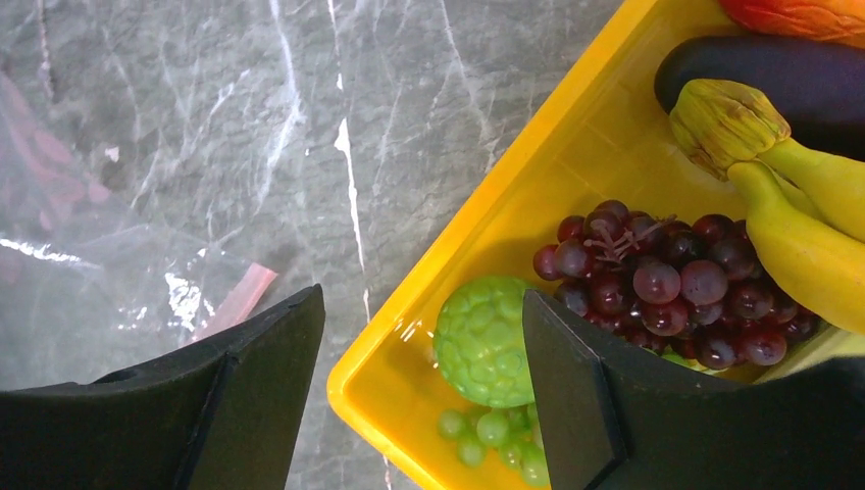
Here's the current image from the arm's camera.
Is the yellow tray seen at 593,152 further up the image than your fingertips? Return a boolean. true
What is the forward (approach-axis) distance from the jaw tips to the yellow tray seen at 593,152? 13.2cm
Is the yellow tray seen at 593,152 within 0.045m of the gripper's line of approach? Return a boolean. false
